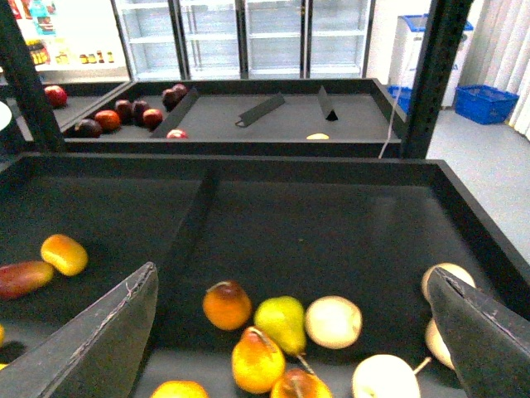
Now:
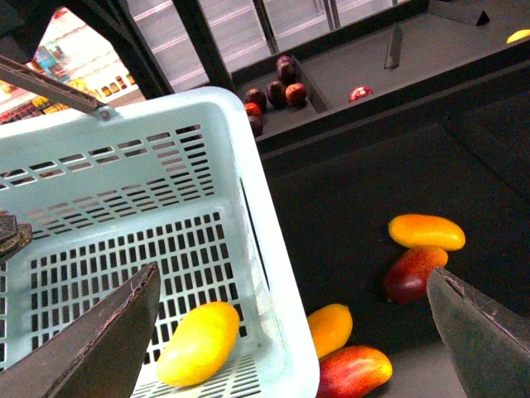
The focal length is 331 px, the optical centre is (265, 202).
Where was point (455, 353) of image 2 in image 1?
on the gripper
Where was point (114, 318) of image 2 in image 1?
on the gripper
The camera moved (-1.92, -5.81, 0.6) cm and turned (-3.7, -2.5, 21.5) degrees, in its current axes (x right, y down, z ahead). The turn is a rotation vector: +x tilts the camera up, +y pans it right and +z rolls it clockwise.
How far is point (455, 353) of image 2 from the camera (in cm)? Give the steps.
In image 1: it moves with the camera, so can't triangulate
Depth by eye ≈ 8.7 cm
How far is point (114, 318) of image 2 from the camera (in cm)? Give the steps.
In image 1: it moves with the camera, so can't triangulate
Depth by eye ≈ 7.4 cm
